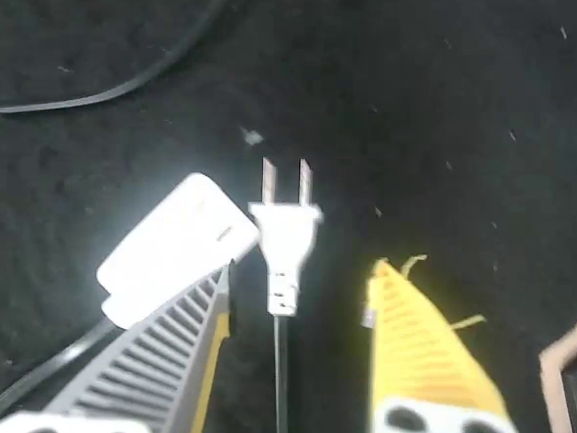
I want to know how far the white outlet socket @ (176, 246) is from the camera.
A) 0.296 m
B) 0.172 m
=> B)
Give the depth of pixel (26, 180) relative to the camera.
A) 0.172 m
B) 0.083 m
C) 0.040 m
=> A)
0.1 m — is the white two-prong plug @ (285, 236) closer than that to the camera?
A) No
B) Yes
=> A)
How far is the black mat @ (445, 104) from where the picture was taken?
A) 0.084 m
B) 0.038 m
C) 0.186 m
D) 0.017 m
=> C)
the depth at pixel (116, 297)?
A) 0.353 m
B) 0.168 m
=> B)
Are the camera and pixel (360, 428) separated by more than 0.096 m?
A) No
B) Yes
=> B)
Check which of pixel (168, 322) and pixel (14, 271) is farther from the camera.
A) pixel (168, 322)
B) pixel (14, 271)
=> B)
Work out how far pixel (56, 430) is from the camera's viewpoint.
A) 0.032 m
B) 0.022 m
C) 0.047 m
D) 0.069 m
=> D)
